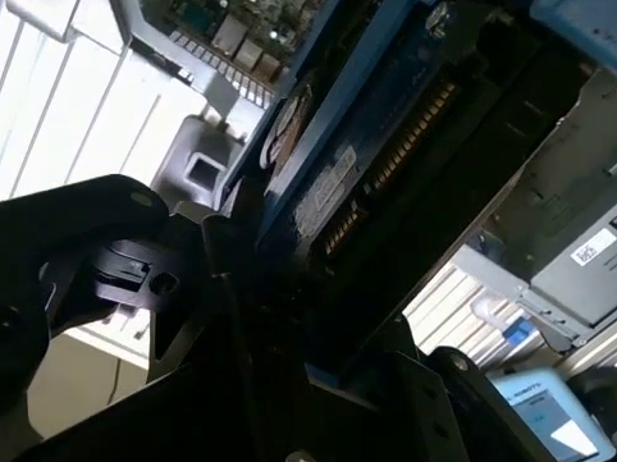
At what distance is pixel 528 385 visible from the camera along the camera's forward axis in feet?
1.904

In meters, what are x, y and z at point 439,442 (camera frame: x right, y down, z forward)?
(0.021, 0.034, 0.080)

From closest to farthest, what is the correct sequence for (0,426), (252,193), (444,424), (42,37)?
(0,426) → (444,424) → (252,193) → (42,37)

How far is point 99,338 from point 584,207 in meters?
0.496

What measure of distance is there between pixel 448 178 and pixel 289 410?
5.0 centimetres

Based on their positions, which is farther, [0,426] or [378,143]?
[378,143]

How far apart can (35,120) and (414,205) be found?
1.444 feet

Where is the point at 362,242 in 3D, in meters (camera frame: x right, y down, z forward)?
(0.010, 0.002, 0.100)

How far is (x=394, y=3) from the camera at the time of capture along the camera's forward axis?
0.377 ft

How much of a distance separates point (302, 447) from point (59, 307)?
5.2 cm

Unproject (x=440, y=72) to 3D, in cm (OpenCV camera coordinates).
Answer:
(2.3, -2.7, 9.0)

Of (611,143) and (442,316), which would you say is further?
(442,316)

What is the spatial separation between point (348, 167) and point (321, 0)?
319mm

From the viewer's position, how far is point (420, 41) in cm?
10.1

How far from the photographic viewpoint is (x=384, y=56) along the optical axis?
0.367ft

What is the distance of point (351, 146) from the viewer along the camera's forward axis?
0.108 m

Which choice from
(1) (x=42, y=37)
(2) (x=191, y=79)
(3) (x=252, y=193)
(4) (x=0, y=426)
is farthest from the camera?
(1) (x=42, y=37)

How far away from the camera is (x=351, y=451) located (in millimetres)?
81

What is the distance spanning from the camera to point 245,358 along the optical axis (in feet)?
0.247

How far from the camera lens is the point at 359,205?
0.098m

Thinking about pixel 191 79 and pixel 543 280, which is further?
pixel 543 280

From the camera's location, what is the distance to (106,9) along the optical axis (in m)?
0.245

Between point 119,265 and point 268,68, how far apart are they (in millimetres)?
320
